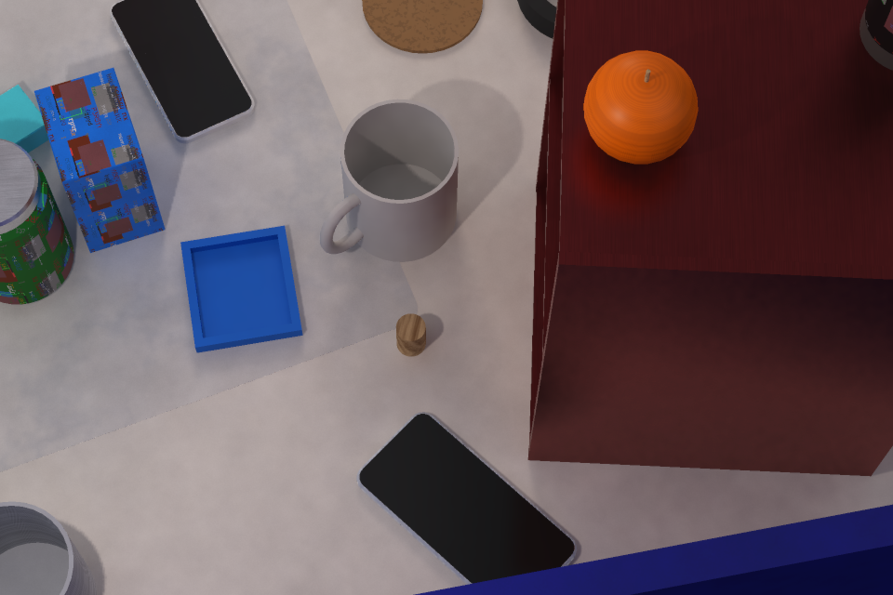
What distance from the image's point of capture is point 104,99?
1.327m

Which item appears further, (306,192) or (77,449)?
(306,192)

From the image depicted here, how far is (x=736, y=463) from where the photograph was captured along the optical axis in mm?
1328

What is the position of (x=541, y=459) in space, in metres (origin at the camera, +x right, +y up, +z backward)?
(0.071, -0.121, -1.341)

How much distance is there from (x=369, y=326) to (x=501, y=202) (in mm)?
149

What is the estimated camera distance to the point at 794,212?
1.042 meters

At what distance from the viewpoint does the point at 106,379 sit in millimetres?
1366

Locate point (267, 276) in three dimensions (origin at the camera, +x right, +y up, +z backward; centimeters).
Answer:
(-13.9, 1.6, -139.9)

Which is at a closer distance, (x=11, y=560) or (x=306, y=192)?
(x=11, y=560)

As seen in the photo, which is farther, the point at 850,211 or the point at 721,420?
the point at 721,420

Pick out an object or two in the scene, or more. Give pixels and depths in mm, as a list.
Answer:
- phone (460, 506): 1320 mm
- mug (396, 169): 1437 mm

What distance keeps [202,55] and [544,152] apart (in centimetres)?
30.5

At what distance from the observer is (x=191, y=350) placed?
1376mm

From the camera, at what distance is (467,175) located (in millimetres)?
1440

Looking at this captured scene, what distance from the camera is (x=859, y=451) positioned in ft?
4.238

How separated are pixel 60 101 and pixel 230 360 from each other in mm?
231

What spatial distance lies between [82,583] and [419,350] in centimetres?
30.7

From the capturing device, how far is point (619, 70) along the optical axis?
101.5 cm
